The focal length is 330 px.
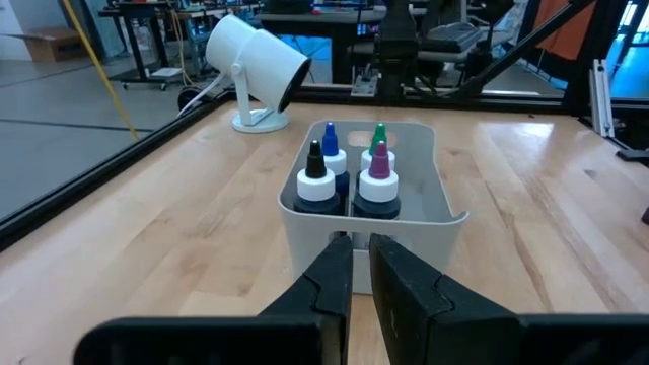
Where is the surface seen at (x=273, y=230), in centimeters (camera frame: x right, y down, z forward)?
(-5.7, 4.8, 34.9)

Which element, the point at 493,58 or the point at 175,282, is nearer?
the point at 175,282

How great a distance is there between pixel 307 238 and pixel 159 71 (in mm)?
4092

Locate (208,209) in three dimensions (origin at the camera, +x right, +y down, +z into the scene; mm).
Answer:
(-139, 28, 383)

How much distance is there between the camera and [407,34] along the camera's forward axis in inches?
24.87

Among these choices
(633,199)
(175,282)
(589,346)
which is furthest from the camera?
(633,199)

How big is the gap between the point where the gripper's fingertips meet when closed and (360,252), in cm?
14.7

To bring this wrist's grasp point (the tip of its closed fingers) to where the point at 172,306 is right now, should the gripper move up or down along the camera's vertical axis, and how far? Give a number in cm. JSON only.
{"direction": "down", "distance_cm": 8.0}

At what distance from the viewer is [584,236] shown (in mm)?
339

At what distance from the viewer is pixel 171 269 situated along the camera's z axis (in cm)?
30.1

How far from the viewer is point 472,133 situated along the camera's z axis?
0.583 m

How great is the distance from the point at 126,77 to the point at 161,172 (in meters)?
3.947

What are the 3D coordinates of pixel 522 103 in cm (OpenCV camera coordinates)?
(40.4, -16.9, 67.2)

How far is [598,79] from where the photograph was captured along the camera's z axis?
0.588m

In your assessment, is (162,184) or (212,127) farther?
(212,127)

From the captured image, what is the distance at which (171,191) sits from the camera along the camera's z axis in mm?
418

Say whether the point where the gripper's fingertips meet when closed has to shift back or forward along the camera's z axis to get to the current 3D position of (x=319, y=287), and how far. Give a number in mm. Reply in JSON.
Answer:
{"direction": "back", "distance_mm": 41}

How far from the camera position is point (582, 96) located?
62.8 cm

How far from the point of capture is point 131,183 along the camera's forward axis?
1.429ft

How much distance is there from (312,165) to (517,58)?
0.596m

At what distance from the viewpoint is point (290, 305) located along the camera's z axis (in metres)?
0.061

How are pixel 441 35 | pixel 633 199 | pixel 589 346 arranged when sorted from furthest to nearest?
pixel 441 35 > pixel 633 199 > pixel 589 346

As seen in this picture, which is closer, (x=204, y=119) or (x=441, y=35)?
(x=204, y=119)

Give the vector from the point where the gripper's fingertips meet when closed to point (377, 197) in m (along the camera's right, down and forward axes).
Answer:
(0.025, -0.011, 0.121)

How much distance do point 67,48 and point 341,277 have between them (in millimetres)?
5799

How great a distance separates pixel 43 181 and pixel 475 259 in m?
2.548

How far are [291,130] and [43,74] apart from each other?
5.263 meters
